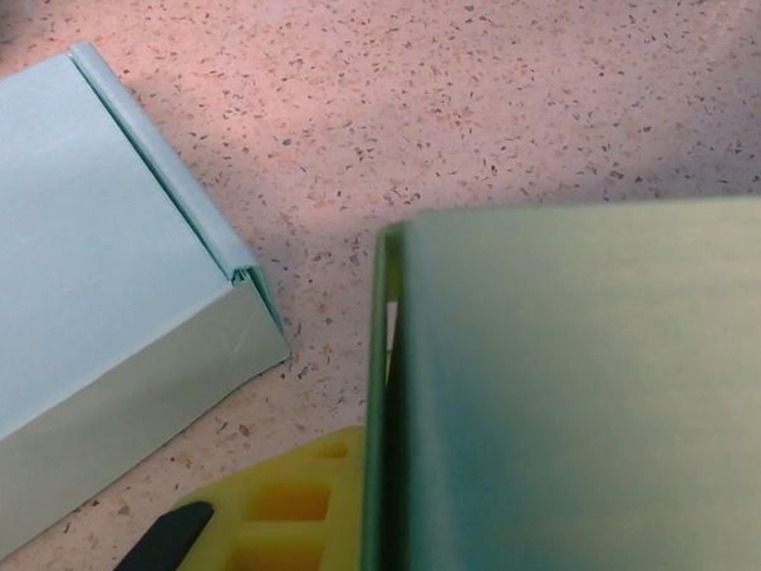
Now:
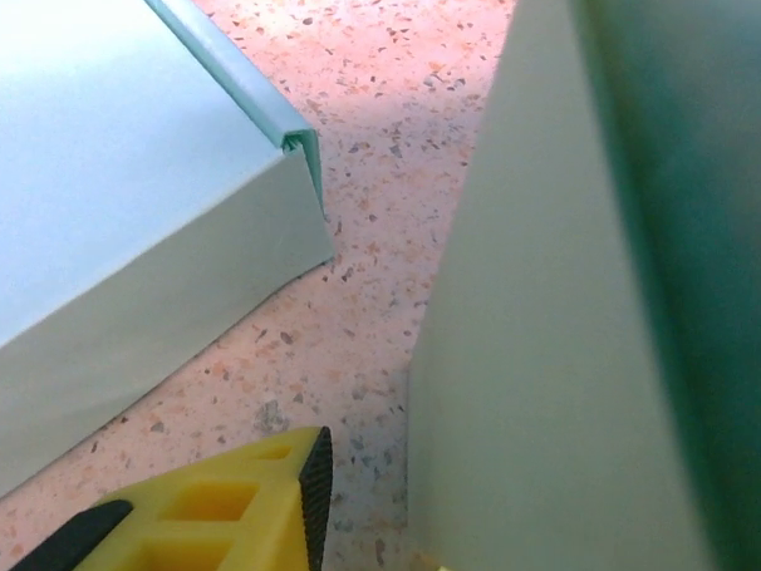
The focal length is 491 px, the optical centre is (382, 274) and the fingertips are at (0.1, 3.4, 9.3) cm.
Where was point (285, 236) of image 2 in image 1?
[240, 344]
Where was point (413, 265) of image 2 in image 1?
[362, 365]
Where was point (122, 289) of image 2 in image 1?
[89, 397]
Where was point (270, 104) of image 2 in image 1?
[224, 244]
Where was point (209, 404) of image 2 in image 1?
[171, 490]
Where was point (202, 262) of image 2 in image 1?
[162, 371]
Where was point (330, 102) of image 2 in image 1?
[300, 215]
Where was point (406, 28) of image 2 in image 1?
[371, 147]
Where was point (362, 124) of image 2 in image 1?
[326, 235]
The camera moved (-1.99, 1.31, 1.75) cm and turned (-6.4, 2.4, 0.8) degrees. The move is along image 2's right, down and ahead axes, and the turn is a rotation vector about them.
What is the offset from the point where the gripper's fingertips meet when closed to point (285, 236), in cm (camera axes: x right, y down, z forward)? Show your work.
Match in image 1: (240, 344)
Lens distortion: small
Corrected for the turn = (240, 344) rotated by (6.4, -2.4, -0.8) degrees = (220, 291)
Disparity in x = 220 - 285 = -65 px
Pixels from centre = 220 - 382 = -162 px
Depth = (focal length * move right - pixels from centre * move ahead) / disparity = (491 * (-1.99) - (-162) * 1.75) / (-65) = (-977.09 - (-283.5)) / (-65) = -693.59 / (-65) = 10.7 cm
Right of the camera = (x - centre x) * depth / focal length = (285 - 382) * 10.7 / 491 = -2.1 cm
Down from the camera = (y - centre y) * depth / focal length = (236 - 274) * 10.7 / 491 = -0.8 cm
From the fingertips = (right, down, depth) - fingertips = (-2.1, -0.8, 10.7) - (0.1, 3.4, 9.3) = (-2.2, -4.2, 1.4) cm
If I closed now, would that point be between the fingertips? no
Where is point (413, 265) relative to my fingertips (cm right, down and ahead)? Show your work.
Match in image 1: (362, 365)
Lens distortion: small
Corrected for the turn = (362, 365) rotated by (6.4, -2.4, -0.8) degrees = (343, 310)
Disparity in x = 343 - 413 = -70 px
Pixels from centre = 343 - 382 = -39 px
Depth = (focal length * move right - pixels from centre * move ahead) / disparity = (491 * (-1.99) - (-39) * 1.75) / (-70) = (-977.09 - (-68.25)) / (-70) = -908.84 / (-70) = 13.0 cm
Right of the camera = (x - centre x) * depth / focal length = (413 - 382) * 13.0 / 491 = 0.8 cm
Down from the camera = (y - centre y) * depth / focal length = (265 - 274) * 13.0 / 491 = -0.2 cm
From the fingertips = (right, down, depth) - fingertips = (0.8, -0.2, 13.0) - (0.1, 3.4, 9.3) = (0.7, -3.6, 3.7) cm
If I closed now, would that point be between the fingertips? no
